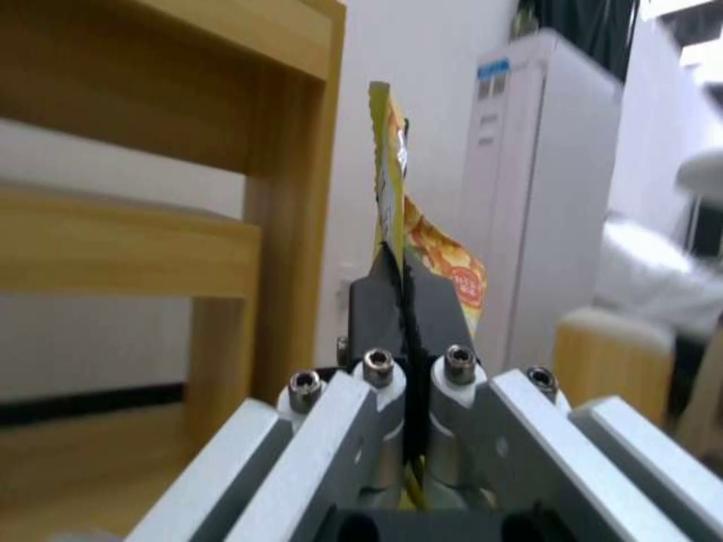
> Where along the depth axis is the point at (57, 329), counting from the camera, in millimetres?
933 millimetres.
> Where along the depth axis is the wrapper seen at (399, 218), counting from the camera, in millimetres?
131 millimetres.
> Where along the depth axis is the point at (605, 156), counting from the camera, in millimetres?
1349 millimetres.
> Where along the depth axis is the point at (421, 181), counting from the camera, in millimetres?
1594 millimetres.
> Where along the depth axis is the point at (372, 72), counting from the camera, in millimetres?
1379 millimetres.
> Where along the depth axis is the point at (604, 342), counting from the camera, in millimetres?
853 millimetres.
